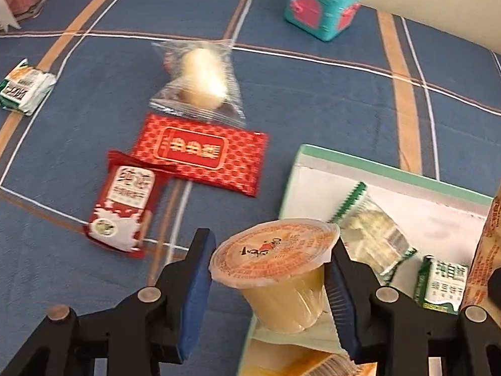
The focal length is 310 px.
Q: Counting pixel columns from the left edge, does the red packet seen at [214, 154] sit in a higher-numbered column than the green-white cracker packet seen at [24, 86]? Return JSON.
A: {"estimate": "yes"}
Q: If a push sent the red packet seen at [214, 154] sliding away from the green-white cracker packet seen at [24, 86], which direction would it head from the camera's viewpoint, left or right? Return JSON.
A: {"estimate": "right"}
